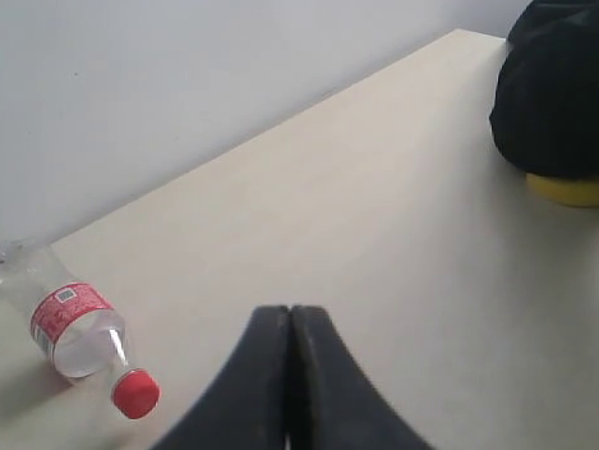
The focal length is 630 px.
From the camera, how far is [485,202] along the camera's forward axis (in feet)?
2.211

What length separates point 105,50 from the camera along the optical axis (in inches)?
25.39

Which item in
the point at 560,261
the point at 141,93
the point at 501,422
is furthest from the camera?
the point at 141,93

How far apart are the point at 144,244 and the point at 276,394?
23.82 inches

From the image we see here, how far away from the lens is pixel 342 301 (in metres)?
0.577

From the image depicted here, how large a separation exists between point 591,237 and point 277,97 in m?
0.434

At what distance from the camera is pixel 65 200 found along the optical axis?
0.691 m

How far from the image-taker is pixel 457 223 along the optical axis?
25.56 inches

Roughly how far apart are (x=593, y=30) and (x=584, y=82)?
0.049 m

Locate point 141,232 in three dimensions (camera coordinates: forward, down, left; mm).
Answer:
(689, 8, 174)

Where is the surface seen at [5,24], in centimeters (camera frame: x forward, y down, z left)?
(56.5, -18.3, 26.9)

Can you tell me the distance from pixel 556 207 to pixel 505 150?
0.265 ft

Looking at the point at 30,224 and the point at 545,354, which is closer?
the point at 545,354

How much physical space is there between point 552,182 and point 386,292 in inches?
8.63

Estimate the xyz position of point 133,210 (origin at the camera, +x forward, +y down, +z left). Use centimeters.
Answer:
(72.4, -1.7, 19.2)

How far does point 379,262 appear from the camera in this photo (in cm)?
61.3

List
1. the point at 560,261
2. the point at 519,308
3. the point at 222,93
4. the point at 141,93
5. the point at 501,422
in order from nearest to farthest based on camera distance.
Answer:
1. the point at 501,422
2. the point at 519,308
3. the point at 560,261
4. the point at 141,93
5. the point at 222,93

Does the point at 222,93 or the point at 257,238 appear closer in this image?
the point at 257,238

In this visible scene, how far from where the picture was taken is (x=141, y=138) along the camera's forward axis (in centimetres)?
72.5

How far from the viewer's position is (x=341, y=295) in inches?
22.91

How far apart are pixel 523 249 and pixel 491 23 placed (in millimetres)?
696

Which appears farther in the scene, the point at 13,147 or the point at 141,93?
the point at 141,93

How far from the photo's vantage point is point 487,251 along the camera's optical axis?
61.2 cm
